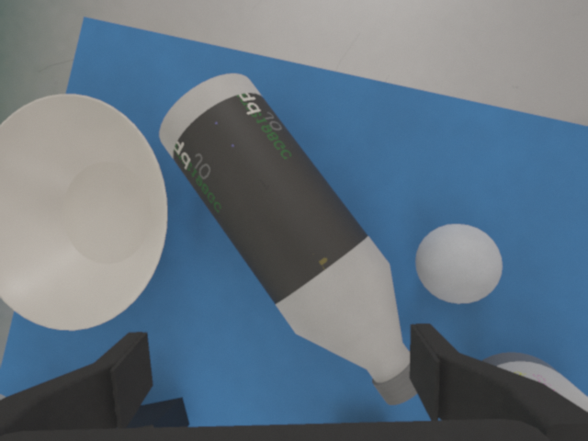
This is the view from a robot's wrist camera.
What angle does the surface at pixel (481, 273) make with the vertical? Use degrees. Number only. 68
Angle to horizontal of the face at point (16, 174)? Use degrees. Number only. 47
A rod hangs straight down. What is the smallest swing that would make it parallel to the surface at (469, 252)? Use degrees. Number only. 67
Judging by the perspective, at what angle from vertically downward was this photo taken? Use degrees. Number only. 13
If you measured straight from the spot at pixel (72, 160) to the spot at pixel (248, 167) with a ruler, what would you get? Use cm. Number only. 17.6
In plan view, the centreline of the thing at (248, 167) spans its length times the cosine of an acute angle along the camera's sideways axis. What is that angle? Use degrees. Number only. 53
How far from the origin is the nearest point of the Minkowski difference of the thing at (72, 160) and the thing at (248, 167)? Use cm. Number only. 0.8
